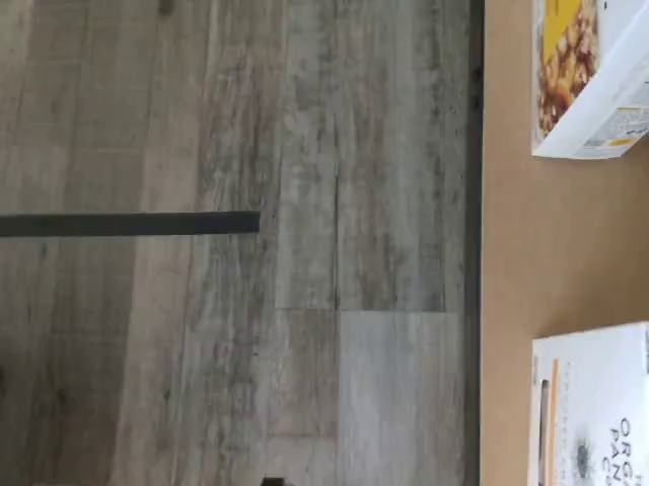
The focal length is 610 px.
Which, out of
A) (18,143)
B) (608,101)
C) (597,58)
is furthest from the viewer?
(18,143)

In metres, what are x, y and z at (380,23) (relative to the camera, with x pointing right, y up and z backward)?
(0.040, 0.196, -0.524)

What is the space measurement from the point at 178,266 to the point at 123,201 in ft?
0.246

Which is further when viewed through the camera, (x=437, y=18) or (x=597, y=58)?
(x=437, y=18)

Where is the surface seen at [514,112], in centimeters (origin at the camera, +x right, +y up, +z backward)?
(12.5, 9.8, -42.4)

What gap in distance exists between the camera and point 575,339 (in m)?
0.300

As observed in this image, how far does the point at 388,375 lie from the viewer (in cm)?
47.1

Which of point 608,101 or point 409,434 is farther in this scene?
point 409,434

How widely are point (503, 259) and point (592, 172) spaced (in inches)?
3.30

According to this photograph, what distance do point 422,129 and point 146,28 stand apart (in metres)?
0.259

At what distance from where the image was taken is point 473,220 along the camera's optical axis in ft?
1.597

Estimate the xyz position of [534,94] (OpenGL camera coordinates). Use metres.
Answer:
(0.135, 0.107, -0.413)

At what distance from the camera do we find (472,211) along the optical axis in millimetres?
488

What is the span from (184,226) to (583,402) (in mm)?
340

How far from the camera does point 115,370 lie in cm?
48.9

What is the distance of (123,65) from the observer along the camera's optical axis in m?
0.538

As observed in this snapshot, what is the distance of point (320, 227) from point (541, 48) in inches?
8.14

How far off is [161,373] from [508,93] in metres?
0.335

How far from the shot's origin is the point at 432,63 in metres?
0.514

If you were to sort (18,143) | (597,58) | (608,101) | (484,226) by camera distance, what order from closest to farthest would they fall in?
(597,58)
(608,101)
(484,226)
(18,143)

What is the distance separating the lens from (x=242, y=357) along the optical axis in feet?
1.579

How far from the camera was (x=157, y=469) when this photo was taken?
471 mm
